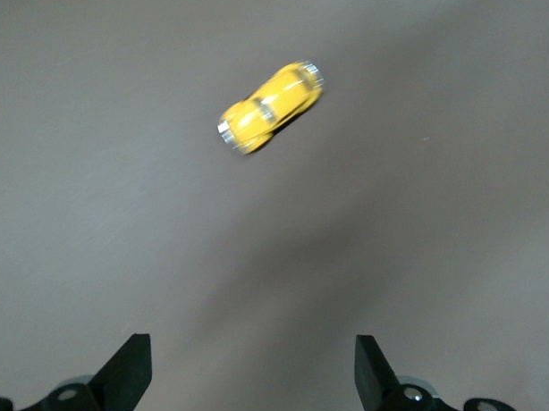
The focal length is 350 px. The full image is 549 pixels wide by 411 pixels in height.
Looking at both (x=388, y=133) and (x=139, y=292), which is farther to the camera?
(x=388, y=133)

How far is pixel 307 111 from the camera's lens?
1.237 ft

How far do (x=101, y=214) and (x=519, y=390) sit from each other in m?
0.54

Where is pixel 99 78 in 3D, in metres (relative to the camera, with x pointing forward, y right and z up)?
(0.339, -0.171, 0.124)

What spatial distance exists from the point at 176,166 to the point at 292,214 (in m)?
0.13

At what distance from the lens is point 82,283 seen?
33.7cm

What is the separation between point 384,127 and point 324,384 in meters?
0.30

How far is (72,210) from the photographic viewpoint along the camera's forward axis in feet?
1.10

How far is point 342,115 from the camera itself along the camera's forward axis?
38.5 cm

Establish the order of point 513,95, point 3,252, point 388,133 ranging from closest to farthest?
point 3,252, point 388,133, point 513,95

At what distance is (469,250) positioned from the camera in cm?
41.5

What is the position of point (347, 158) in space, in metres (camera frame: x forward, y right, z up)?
(0.386, 0.081, 0.052)

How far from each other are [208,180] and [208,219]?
1.56 inches

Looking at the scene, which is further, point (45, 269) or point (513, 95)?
point (513, 95)

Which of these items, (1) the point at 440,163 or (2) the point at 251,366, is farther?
(1) the point at 440,163

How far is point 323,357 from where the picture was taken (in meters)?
0.38

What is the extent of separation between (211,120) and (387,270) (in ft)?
0.84

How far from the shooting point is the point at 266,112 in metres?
0.34

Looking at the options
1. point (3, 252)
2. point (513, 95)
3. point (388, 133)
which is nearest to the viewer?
point (3, 252)

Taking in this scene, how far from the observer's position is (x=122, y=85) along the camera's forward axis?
343 mm

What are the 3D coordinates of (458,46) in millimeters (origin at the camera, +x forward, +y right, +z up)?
(410, 218, 188)

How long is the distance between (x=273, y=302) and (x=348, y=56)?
11.11 inches

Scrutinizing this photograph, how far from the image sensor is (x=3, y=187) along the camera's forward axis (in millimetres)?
324
